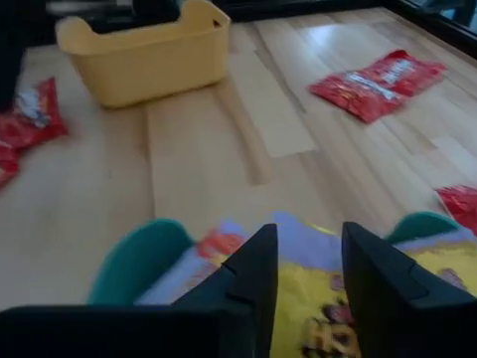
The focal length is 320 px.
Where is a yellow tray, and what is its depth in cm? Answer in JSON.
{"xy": [143, 64], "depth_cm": 28.7}
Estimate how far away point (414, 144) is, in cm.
27.2
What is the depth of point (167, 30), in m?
0.36
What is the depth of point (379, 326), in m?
0.07
